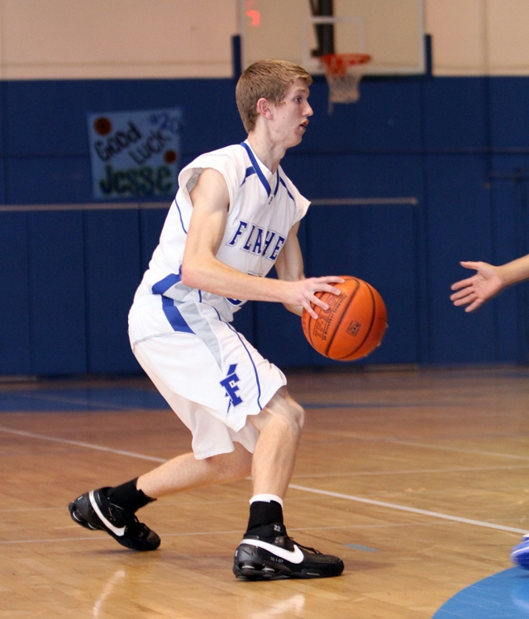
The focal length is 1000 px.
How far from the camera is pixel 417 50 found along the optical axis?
14.2 metres

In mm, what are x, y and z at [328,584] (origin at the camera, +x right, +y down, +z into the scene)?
(215, 923, 3342)

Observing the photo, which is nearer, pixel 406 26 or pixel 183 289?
pixel 183 289

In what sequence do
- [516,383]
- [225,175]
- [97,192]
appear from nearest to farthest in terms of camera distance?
1. [225,175]
2. [516,383]
3. [97,192]

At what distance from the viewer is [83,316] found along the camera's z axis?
1409 cm

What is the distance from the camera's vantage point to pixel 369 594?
3188 mm

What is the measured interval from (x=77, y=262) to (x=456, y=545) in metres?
10.8

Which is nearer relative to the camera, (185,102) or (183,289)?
(183,289)

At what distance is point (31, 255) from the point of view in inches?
548

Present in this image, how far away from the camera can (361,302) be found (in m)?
3.47

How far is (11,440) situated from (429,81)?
9357 mm

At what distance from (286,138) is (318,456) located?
10.6ft

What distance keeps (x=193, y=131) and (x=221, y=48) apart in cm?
126

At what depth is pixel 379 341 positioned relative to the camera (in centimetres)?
363

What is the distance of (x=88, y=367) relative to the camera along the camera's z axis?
14.1m

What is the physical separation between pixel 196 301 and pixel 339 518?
1.40m

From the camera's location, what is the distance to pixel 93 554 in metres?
3.95

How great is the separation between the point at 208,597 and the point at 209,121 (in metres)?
11.8

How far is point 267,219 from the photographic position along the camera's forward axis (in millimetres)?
3732

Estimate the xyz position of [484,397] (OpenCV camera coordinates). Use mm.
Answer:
(2280, 907, 10320)

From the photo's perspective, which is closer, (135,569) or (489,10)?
(135,569)

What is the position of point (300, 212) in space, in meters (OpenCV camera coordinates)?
(0.14, -0.38, 3.94)

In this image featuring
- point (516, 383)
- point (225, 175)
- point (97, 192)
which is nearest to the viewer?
point (225, 175)
